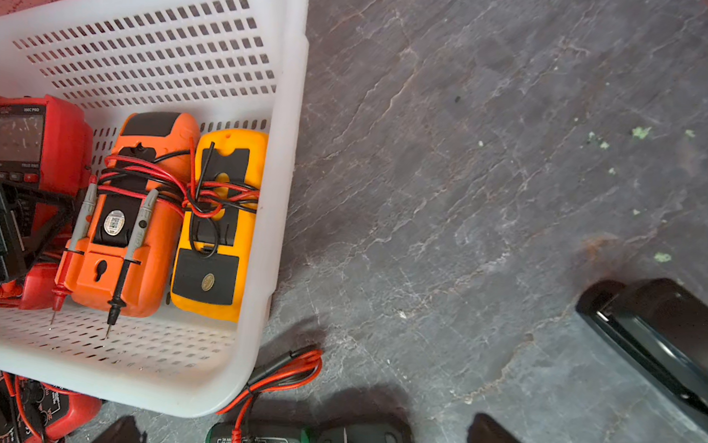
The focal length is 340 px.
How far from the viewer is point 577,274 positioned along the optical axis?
0.245 metres

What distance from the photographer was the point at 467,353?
0.240 metres

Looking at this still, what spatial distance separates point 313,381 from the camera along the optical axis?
0.247 m

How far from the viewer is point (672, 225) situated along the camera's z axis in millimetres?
247

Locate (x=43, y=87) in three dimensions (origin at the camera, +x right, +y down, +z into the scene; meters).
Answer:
(-0.324, -0.131, 0.310)

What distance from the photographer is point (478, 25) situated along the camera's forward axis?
1.015ft

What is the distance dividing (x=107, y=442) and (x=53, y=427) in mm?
266

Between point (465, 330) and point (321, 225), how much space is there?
5.05 inches

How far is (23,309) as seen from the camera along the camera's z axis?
0.236 metres

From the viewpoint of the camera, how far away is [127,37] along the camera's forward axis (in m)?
0.261

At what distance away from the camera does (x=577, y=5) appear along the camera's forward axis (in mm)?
300

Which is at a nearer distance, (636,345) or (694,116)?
(636,345)

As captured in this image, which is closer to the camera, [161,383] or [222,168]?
[161,383]

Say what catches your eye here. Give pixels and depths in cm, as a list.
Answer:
- white basket (292,107): 18.6 cm
- orange meter (141,263): 22.9 cm
- red multimeter (32,132): 24.9 cm

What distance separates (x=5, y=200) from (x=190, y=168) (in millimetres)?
123

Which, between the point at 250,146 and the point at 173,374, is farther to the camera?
the point at 250,146

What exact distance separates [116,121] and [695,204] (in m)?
0.490

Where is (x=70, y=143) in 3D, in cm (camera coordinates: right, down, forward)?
(-25.7, -6.6, 27.1)
